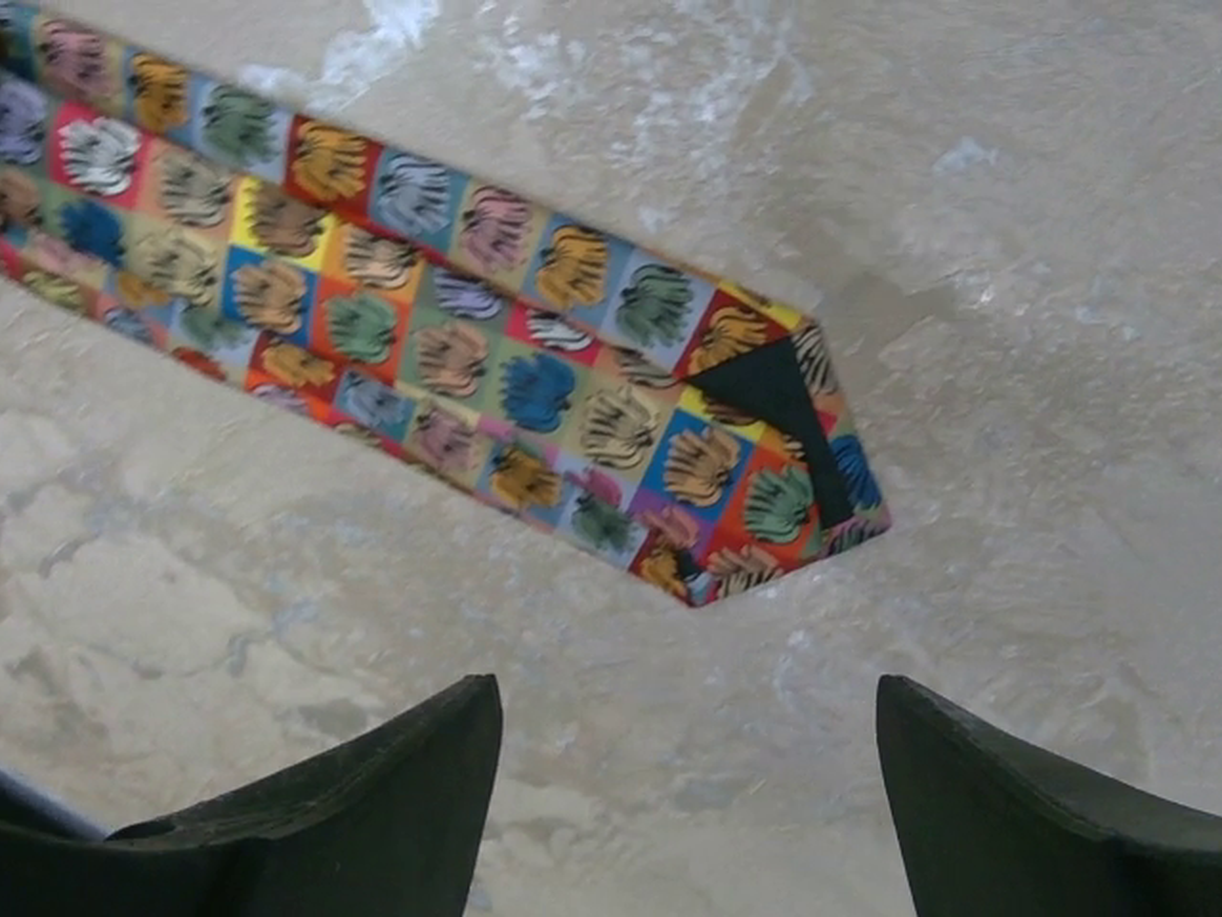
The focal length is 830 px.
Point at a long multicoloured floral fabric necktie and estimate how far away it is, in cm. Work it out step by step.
Pixel: (562, 371)
Edges: (310, 415), (427, 161)
Size in pixels = sqrt((427 - 310)^2 + (415 - 161)^2) = 280 px
True size ≈ 7.4 cm
Depth = focal length * true size / size in pixels = 830 * 7.4 / 280 = 21.9 cm
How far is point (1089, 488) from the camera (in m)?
0.20
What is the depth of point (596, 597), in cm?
22.8
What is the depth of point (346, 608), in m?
0.24
